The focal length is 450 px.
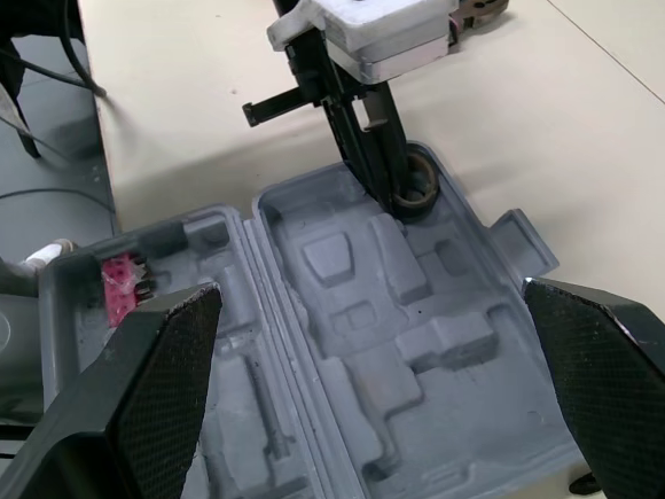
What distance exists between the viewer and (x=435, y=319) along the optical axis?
9.25 inches

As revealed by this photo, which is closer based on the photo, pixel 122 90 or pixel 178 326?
pixel 178 326

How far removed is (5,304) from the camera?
0.37m

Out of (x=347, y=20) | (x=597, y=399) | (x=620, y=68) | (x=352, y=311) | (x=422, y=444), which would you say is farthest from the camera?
(x=620, y=68)

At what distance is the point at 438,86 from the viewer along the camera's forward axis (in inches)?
13.54

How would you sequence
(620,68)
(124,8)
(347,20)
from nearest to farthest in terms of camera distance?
(347,20) → (620,68) → (124,8)

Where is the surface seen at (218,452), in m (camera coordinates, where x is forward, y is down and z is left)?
(0.212, 0.096, 0.054)

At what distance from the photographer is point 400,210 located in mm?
272

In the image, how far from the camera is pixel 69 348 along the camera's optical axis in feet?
0.81

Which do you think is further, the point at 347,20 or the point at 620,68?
the point at 620,68

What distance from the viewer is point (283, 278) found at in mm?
252

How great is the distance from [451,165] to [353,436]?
7.27 inches

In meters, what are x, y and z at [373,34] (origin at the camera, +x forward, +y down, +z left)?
(0.162, -0.076, -0.014)

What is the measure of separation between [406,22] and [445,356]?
0.502 ft

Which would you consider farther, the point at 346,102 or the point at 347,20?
the point at 346,102

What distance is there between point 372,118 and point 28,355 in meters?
0.32

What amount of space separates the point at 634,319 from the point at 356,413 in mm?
160

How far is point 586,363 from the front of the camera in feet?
0.25

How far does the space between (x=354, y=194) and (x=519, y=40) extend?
20.9 centimetres

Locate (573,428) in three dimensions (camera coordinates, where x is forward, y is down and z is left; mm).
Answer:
(82, 33, -45)

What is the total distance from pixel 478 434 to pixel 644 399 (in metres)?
0.16

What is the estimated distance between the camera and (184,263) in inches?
10.74

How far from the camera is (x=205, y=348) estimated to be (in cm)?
9.1
